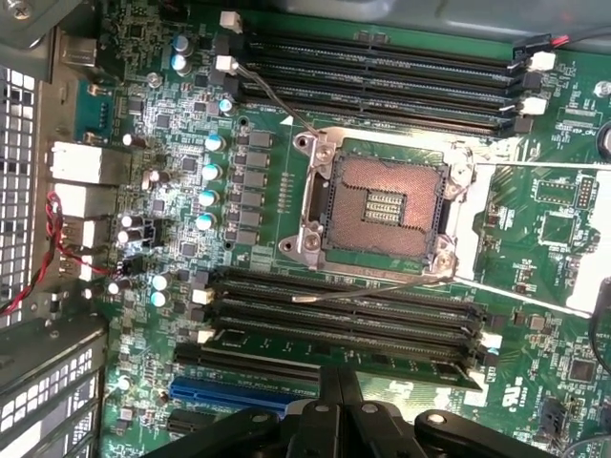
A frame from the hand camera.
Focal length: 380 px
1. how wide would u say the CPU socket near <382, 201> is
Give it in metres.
Around 0.059 metres across.
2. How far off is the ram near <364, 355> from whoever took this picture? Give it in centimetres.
The camera is 19.9 centimetres from the ram near <364, 355>.
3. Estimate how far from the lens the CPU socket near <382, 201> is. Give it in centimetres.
Roughly 20.0 centimetres from the viewpoint.
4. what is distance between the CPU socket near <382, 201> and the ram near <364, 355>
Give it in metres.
I get 0.082 metres.
